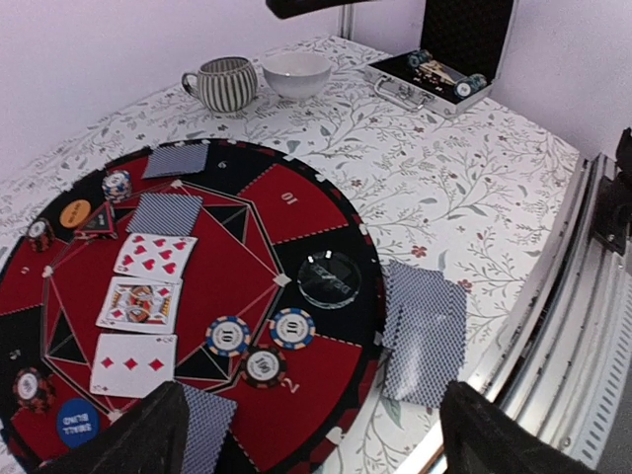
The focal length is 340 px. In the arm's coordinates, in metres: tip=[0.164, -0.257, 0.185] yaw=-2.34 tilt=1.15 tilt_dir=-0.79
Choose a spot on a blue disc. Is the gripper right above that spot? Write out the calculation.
Blue disc: pixel (77, 423)
Spot straight below the gripper: (302, 445)
Gap right in the picture ≈ -0.200 m
Gap up in the picture ≈ -0.011 m (measured in the arm's xy plane; from this camera angle, the point appears above the landing spot)
Picture right, in the arm's axes = (cos(yaw), sin(yaw)) = (cos(-2.34), sin(-2.34)) = (-0.696, -0.718)
Picture up, in the arm's axes = (-sin(yaw), cos(yaw)) = (0.718, -0.696)
Move = gap right × picture right + gap up × picture up = -0.200 × (-0.696, -0.718) + (-0.011) × (0.718, -0.696) = (0.131, 0.151) m
Goal = tip + move = (0.164, -0.257) + (0.131, 0.151) = (0.295, -0.106) m
Length of the move = √(0.131² + 0.151²) = 0.200 m
Lined up (within 0.02 m)? 0.200 ≥ 0.02, so no
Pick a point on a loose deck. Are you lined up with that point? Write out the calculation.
Loose deck: pixel (425, 326)
Spot straight below the gripper: (302, 445)
Gap right in the picture ≈ 0.106 m
Gap up in the picture ≈ 0.097 m
Picture right, in the arm's axes = (cos(yaw), sin(yaw)) = (cos(-2.34), sin(-2.34)) = (-0.696, -0.718)
Picture up, in the arm's axes = (-sin(yaw), cos(yaw)) = (0.718, -0.696)
Move = gap right × picture right + gap up × picture up = 0.106 × (-0.696, -0.718) + 0.097 × (0.718, -0.696) = (-0.004, -0.144) m
Goal = tip + move = (0.164, -0.257) + (-0.004, -0.144) = (0.160, -0.401) m
Length of the move = √((-0.004)² + (-0.144)²) = 0.144 m
Lined up (within 0.02 m)? 0.144 ≥ 0.02, so no
